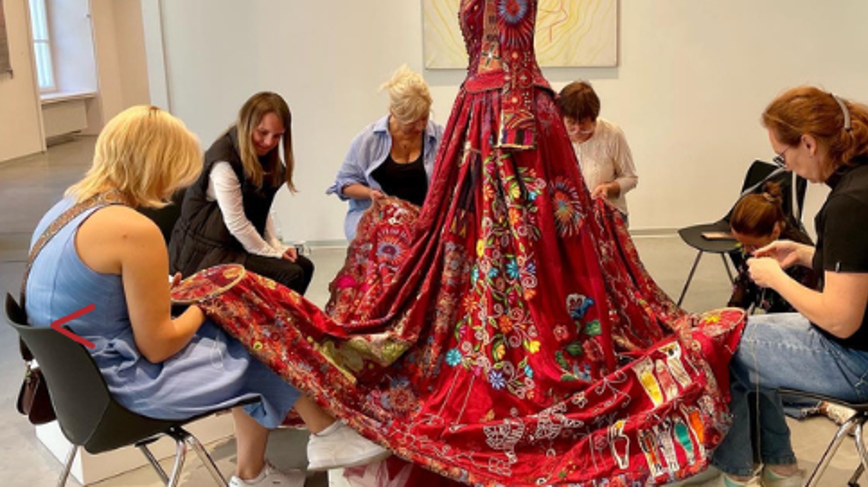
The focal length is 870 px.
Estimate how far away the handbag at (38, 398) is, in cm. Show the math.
Edges: (27, 365), (44, 424)
True size ≈ 15.6 cm
Size in the image = √((44 - 27)² + (424 - 365)²) = 61 px
Distance from the camera = focal length × true size / size in the image = 870 × 15.6 / 61 = 222.5 cm
